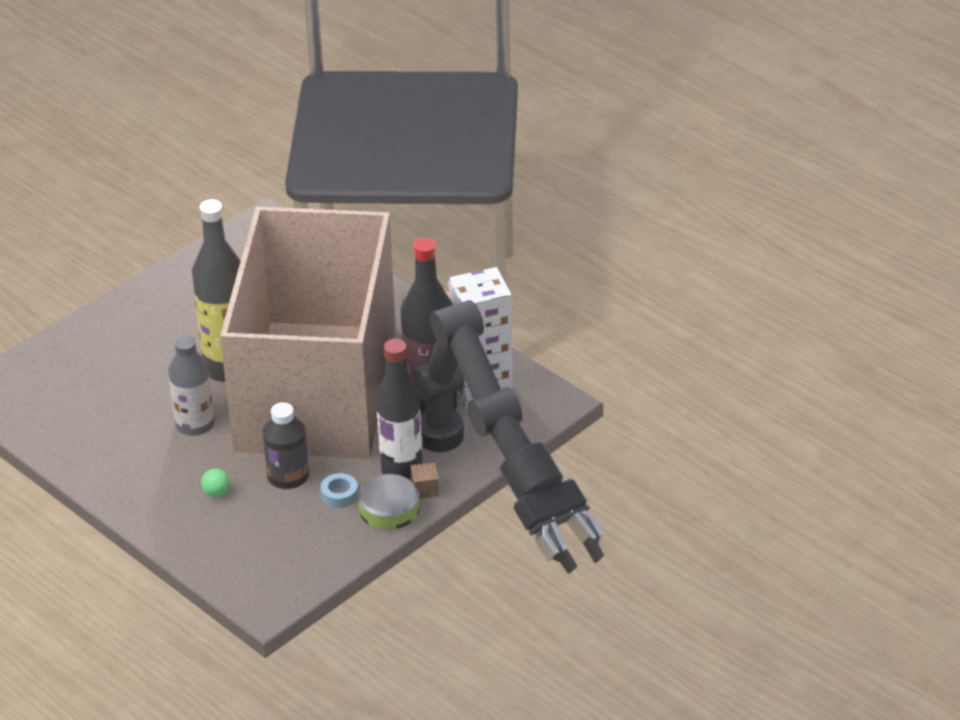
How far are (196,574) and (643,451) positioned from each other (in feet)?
5.374

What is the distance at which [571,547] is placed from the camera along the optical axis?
479.7 centimetres

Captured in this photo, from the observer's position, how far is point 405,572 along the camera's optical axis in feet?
15.603

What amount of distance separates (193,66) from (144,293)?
2144 millimetres

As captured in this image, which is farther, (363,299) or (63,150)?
(63,150)

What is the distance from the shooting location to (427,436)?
3.684 meters

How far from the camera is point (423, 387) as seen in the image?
11.922 ft

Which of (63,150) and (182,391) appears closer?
(182,391)

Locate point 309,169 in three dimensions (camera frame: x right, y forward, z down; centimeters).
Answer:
(-33.0, 495.0, -36.9)

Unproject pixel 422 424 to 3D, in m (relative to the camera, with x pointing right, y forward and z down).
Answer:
(-0.083, 3.698, 0.093)

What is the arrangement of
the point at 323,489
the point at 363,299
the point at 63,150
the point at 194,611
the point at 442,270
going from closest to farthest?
the point at 323,489
the point at 363,299
the point at 194,611
the point at 442,270
the point at 63,150

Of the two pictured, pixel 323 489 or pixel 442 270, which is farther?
pixel 442 270

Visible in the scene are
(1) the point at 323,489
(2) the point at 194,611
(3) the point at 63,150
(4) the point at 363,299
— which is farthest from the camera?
(3) the point at 63,150

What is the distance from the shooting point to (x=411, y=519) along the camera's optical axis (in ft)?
11.759

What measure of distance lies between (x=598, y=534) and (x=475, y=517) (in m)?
1.476

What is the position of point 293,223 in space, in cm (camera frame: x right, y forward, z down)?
(-27.8, 380.2, -20.3)

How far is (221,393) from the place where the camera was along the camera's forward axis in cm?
381.2

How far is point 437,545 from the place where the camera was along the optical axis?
4.808m

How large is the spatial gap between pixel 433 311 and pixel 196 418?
1.281 feet

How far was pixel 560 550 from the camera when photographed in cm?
335.4

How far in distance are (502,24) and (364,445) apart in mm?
1627

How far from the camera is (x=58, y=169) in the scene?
5.749 m

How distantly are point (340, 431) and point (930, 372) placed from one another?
1860 mm
